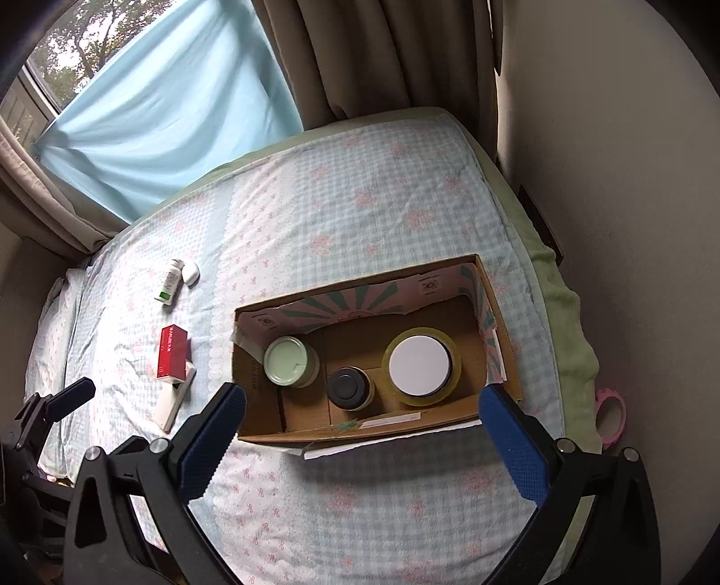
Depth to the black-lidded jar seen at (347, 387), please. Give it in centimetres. 32.3 cm
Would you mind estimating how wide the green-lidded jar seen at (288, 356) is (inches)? 3.2 in
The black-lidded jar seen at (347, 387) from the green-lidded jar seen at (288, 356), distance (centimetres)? 9.5 cm
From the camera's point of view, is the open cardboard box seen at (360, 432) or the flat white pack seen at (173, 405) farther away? the flat white pack
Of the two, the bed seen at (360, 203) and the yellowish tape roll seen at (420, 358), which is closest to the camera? the yellowish tape roll
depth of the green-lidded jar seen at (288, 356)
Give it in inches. 14.3 in
